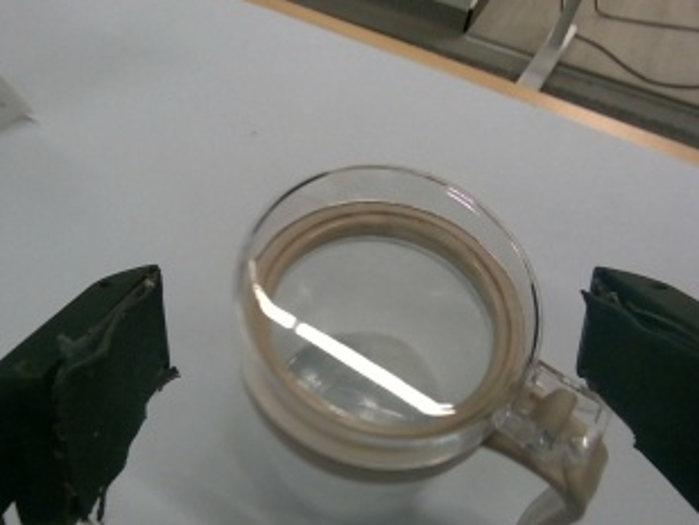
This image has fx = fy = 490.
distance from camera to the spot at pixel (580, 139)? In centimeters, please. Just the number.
32.5
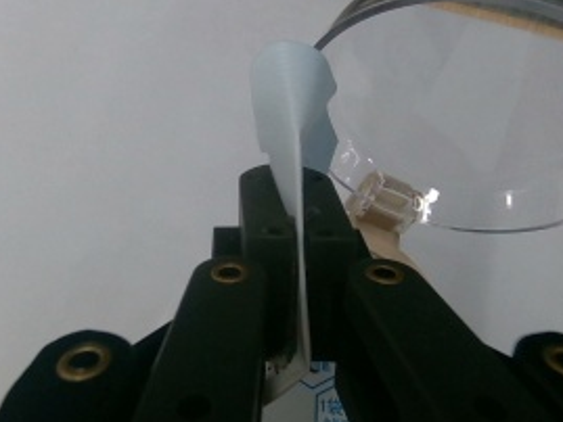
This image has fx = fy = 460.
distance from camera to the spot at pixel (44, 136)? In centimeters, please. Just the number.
26.3
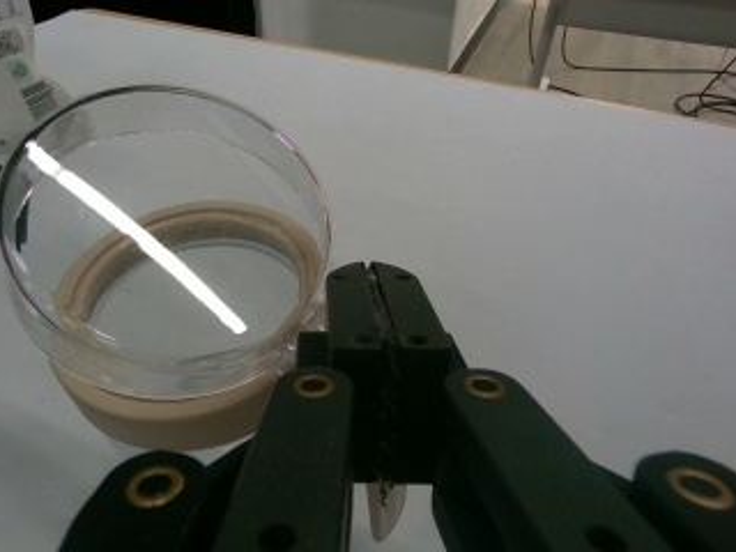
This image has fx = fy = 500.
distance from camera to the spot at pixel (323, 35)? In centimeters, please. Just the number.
177.8
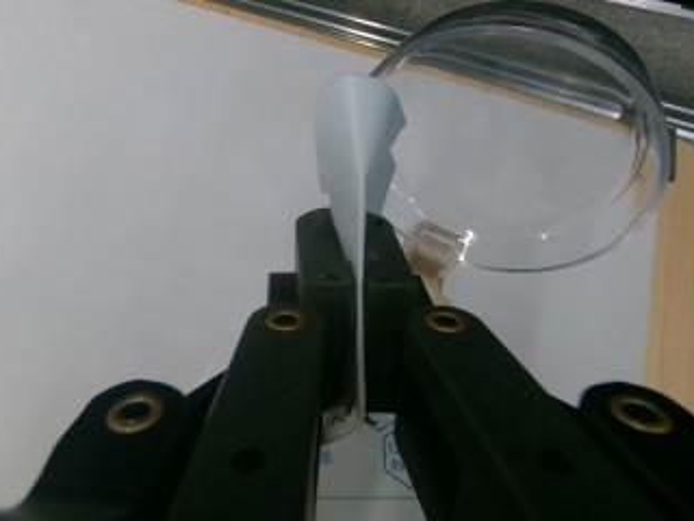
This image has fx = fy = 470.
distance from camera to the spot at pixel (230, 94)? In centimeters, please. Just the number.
30.9
